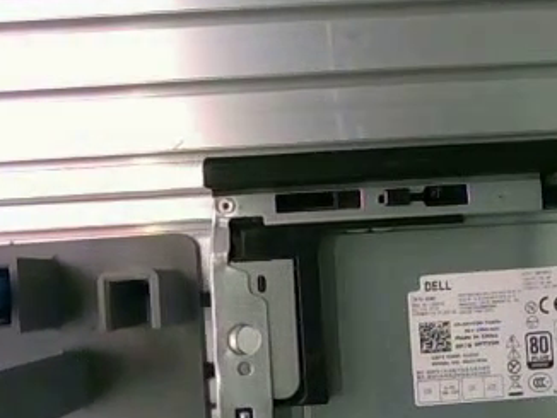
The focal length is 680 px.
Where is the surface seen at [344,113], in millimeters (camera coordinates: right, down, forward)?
(38, -54, 385)

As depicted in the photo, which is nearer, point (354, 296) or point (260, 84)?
point (354, 296)

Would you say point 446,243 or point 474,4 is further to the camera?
point 474,4

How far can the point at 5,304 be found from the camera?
0.353 meters

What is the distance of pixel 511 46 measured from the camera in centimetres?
37.7

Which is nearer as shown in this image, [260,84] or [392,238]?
[392,238]

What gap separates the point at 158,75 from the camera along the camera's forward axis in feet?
1.311

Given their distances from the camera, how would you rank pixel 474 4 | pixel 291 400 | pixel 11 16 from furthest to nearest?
pixel 11 16
pixel 474 4
pixel 291 400

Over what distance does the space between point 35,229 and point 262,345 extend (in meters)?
0.235

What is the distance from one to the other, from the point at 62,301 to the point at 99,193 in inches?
2.48

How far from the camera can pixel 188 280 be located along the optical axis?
0.383 meters

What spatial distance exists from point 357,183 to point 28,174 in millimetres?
252

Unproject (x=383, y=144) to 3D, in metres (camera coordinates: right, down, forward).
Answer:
(0.060, -0.037, 0.381)

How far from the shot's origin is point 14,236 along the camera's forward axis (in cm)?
40.2

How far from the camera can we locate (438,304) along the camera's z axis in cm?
21.5

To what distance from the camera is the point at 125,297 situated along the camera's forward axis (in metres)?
0.358

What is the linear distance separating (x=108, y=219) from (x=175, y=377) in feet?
0.316

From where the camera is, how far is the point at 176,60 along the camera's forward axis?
15.71 inches

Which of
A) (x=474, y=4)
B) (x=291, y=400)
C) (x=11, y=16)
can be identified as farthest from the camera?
(x=11, y=16)

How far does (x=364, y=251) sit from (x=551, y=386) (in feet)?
0.248

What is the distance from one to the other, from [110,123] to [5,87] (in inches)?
2.47

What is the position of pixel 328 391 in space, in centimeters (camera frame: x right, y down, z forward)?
(1.6, 5.9, 21.7)

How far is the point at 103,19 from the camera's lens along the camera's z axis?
1.332ft
